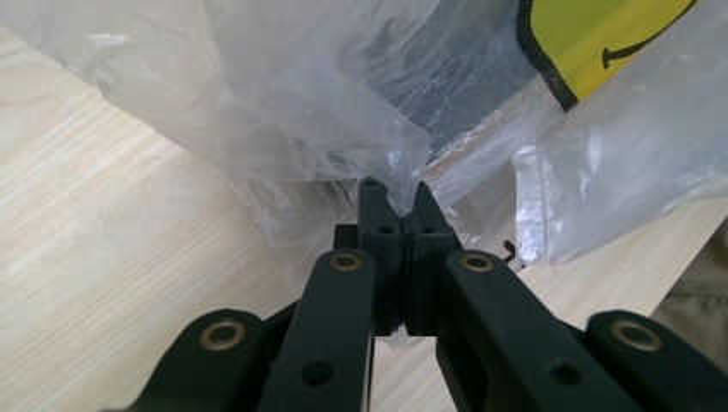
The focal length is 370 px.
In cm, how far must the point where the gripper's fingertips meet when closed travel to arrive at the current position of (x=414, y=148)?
3.1

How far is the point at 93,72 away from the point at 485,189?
0.163m

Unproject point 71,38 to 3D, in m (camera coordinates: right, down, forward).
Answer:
(-0.114, -0.065, 0.144)

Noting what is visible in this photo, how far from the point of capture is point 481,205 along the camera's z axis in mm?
154

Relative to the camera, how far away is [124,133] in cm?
14.7

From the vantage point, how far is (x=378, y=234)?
8.4 centimetres

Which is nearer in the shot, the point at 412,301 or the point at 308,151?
the point at 412,301

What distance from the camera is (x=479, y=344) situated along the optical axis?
0.062 meters

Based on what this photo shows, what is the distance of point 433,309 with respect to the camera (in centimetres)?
8.5

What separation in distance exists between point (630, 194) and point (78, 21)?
245 mm

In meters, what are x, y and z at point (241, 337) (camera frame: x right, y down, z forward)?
(-0.020, 0.021, 0.060)

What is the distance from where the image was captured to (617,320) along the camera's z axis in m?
0.062

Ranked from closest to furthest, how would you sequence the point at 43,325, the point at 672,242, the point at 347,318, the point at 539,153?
the point at 347,318 → the point at 43,325 → the point at 539,153 → the point at 672,242

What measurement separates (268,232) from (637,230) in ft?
0.563

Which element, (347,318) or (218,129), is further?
(218,129)

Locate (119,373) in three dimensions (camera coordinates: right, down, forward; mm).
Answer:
(-86, 59, 130)

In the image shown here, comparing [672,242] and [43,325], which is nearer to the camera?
[43,325]

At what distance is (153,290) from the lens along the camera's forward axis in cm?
13.7

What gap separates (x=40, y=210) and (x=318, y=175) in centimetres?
10.4

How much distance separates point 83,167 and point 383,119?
4.58 inches

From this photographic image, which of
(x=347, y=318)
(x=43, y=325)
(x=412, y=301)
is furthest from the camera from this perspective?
(x=43, y=325)

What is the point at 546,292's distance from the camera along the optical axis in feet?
0.536

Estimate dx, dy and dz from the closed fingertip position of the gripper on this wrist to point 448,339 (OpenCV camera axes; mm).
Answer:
(9, 21, -34)

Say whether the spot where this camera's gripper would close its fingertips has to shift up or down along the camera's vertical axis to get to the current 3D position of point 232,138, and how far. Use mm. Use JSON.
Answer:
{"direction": "up", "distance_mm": 34}

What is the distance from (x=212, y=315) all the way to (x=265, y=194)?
0.275ft

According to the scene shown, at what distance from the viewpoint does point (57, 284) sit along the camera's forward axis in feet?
0.434

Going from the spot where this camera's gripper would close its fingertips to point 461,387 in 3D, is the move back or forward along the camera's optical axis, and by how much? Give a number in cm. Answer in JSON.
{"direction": "back", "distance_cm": 4.1}
